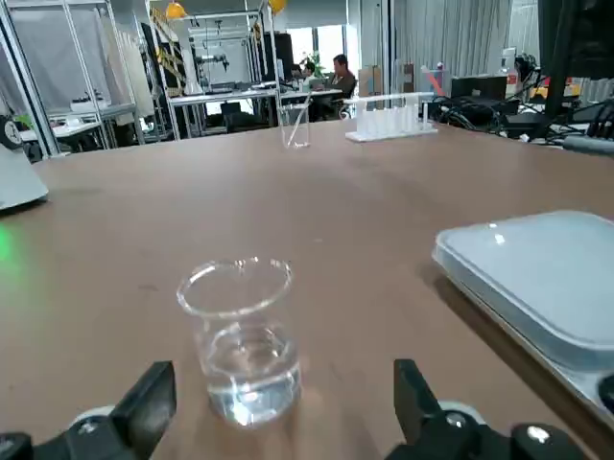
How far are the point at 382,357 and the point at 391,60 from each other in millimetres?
1256

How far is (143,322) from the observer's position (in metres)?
0.29

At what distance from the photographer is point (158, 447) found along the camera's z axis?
0.609 ft

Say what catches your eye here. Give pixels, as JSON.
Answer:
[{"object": "small beaker", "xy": [252, 359]}]

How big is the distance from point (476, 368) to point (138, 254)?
348mm

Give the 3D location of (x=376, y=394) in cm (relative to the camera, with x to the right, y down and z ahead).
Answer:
(3.8, 9.0, 20.5)

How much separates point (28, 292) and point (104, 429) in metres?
0.33

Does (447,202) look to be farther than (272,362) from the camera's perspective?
Yes

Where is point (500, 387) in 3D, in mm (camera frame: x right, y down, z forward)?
(105, 85, 201)

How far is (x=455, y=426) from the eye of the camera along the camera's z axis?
0.09 metres

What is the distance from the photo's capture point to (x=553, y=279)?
22.7cm

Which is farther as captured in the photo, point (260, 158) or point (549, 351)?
point (260, 158)

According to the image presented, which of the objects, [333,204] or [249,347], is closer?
[249,347]

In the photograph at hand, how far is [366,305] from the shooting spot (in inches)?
11.18

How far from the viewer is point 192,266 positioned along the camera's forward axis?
369 millimetres

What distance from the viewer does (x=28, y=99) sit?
3.598ft

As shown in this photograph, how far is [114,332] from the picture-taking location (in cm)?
27.8

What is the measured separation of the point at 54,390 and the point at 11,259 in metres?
0.28
